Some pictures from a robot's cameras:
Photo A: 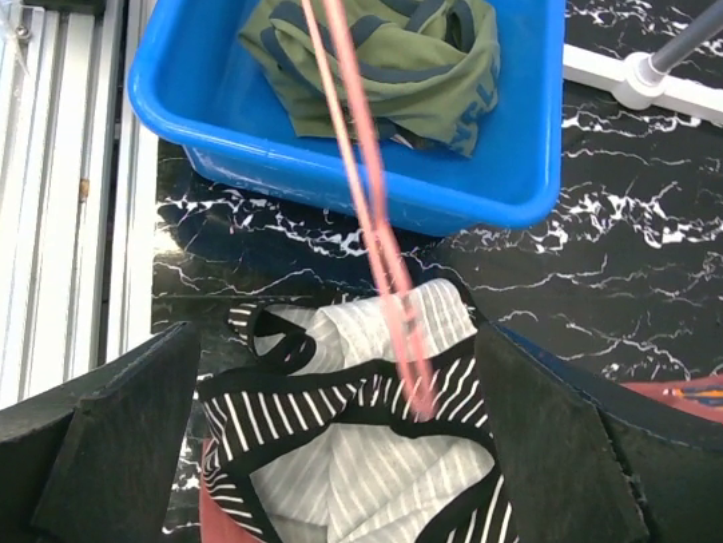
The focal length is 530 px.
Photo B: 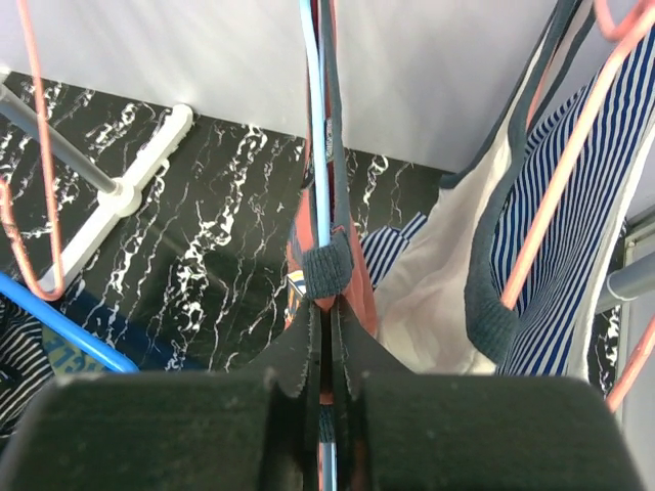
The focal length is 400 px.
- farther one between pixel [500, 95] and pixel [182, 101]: pixel [182, 101]
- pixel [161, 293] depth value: 0.588 meters
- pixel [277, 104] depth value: 0.602 meters
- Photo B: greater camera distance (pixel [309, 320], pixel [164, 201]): pixel [164, 201]
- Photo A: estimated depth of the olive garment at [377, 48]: 0.434 meters
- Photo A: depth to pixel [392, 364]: 0.351 meters
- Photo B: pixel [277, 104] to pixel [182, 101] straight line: 0.188 meters
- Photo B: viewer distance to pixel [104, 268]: 0.606 meters
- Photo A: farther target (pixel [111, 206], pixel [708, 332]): pixel [708, 332]
